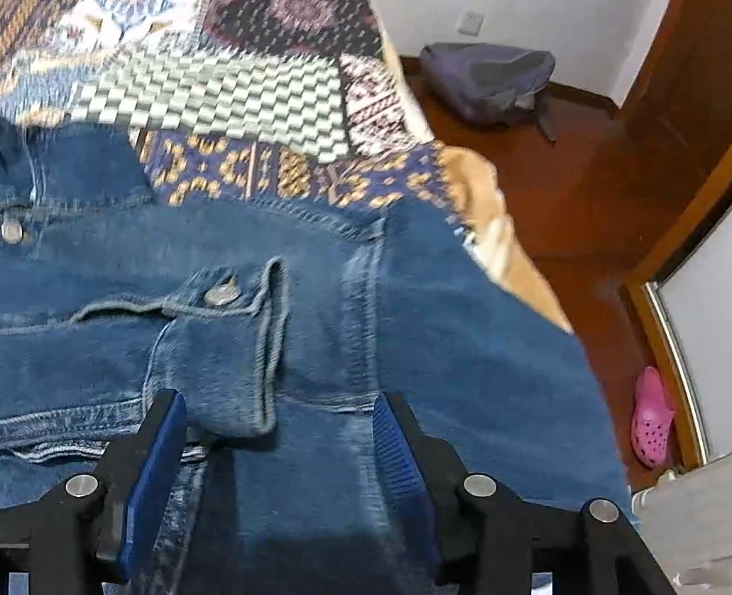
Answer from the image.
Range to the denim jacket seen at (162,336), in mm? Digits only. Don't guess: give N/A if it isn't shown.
167
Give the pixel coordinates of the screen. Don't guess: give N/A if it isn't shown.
N/A
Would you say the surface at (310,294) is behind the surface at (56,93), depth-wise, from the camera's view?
no
